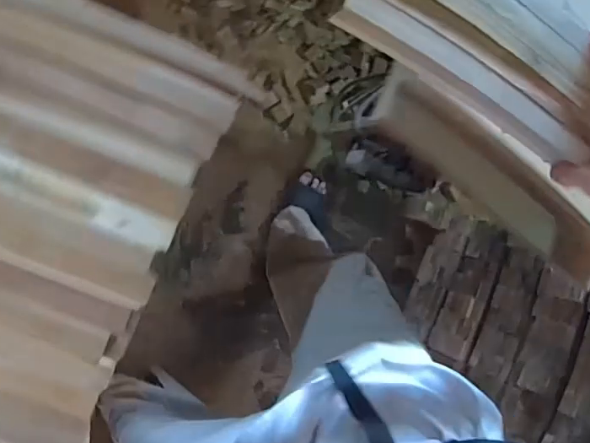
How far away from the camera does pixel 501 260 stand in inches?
43.47

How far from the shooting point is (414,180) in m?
0.91

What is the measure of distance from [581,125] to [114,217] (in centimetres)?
57.9

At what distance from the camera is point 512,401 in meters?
0.95

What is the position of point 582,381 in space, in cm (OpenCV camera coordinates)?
(52.7, 27.3, 79.9)

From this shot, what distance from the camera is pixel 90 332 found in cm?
67.6

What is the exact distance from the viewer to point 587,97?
0.39 metres

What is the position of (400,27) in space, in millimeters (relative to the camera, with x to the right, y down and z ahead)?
(81, -144, 362)

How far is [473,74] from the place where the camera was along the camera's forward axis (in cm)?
37.5

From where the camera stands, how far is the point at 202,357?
128.0 centimetres

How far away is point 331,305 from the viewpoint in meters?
0.79

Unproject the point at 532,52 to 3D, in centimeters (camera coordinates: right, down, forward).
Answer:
(19.6, -13.8, 37.6)

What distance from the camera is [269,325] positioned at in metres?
1.35
